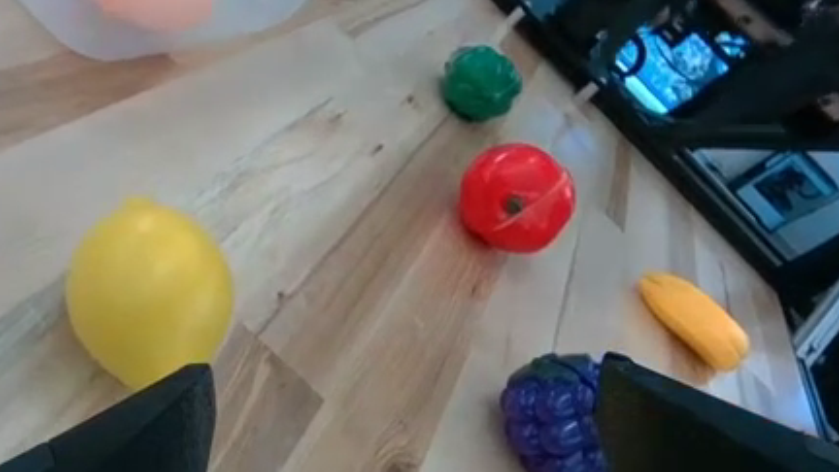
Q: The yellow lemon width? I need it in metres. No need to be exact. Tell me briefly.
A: Looks like 0.04m.
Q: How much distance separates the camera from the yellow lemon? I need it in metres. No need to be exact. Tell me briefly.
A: Roughly 0.15m.
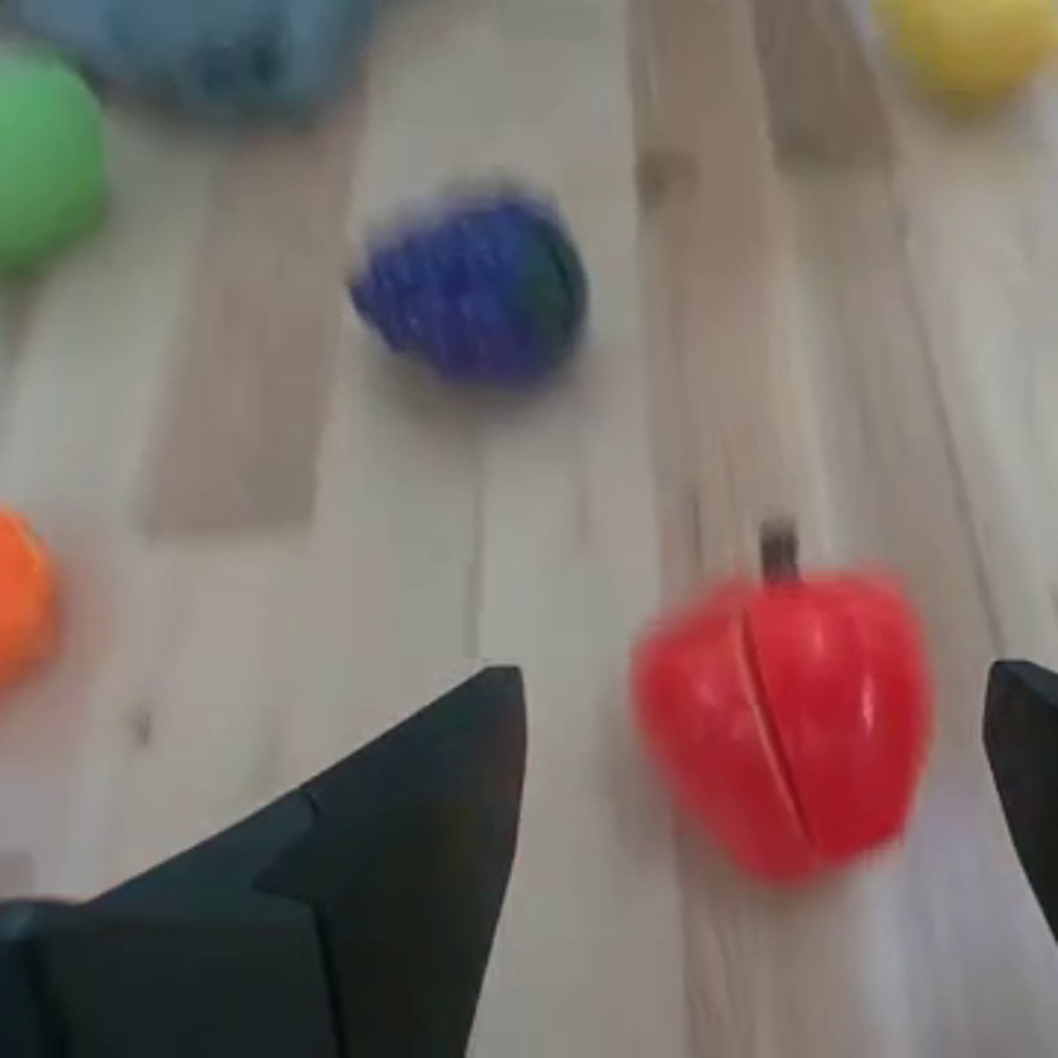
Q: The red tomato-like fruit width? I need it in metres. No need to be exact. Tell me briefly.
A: Looks like 0.05m.
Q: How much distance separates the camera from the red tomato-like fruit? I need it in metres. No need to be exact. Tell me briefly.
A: Roughly 0.16m.
